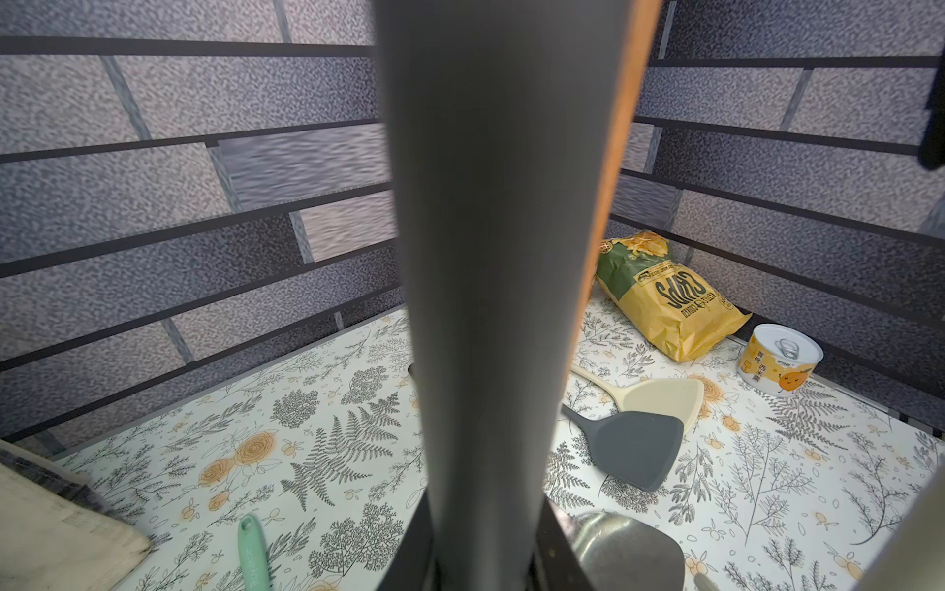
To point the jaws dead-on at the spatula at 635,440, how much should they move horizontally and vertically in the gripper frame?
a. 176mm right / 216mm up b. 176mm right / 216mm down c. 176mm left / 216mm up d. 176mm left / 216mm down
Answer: b. 176mm right / 216mm down
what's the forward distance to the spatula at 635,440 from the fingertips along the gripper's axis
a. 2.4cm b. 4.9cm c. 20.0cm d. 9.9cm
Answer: c. 20.0cm
